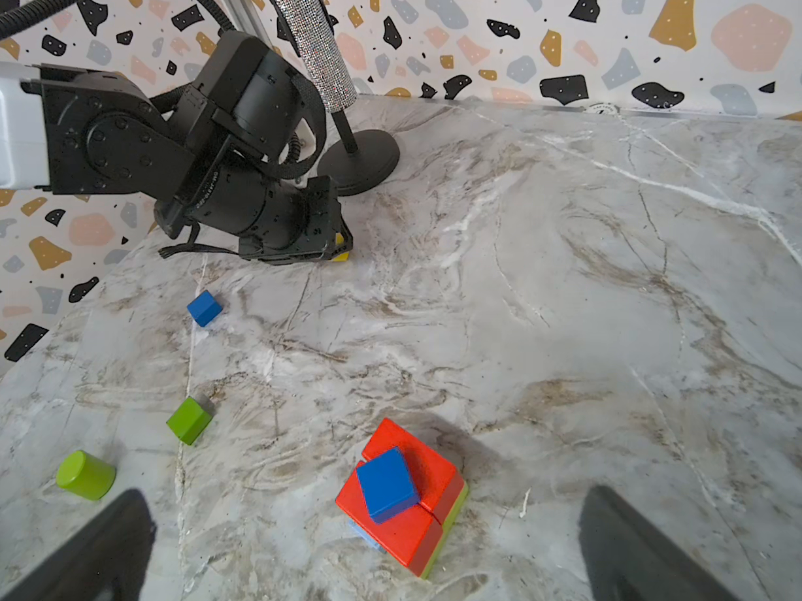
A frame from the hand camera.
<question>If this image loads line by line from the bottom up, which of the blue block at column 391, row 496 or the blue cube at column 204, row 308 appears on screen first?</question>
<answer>The blue block</answer>
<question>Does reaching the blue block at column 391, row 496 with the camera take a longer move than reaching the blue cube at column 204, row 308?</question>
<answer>No</answer>
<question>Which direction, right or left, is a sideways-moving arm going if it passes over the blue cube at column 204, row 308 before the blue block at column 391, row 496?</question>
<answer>Right</answer>
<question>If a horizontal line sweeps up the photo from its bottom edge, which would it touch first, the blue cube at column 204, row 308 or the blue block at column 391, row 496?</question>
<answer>The blue block</answer>
